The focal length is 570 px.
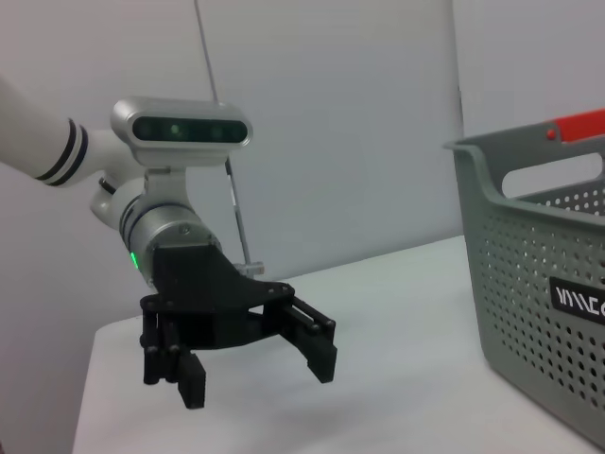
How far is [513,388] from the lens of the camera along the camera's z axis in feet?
1.498

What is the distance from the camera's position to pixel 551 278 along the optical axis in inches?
14.72

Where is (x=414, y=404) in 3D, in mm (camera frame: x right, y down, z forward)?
(84, 140, 458)

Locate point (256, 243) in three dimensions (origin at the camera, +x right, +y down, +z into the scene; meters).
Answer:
(-0.077, 0.021, 0.839)

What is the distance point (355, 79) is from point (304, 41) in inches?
3.58

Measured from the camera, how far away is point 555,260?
365 mm

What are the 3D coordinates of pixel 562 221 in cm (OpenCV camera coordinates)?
(15.1, -0.4, 34.4)

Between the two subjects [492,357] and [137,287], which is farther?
[137,287]

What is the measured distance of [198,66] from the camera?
76.7 centimetres

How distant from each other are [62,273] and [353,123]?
45.6 cm

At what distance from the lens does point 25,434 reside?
0.821m

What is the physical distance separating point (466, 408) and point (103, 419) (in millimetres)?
318

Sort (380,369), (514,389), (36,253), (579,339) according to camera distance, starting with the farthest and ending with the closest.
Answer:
(36,253), (380,369), (514,389), (579,339)

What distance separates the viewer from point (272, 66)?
79.1 cm

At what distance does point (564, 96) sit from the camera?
85.7cm

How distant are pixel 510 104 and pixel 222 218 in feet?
1.467

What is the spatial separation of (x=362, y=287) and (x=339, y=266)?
0.107 m

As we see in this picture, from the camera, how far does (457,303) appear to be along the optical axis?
2.105 feet

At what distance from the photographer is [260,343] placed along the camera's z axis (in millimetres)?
622

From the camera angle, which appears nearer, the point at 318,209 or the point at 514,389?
the point at 514,389

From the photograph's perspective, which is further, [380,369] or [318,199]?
[318,199]

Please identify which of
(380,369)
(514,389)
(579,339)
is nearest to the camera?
(579,339)

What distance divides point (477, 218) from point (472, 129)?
0.465 meters
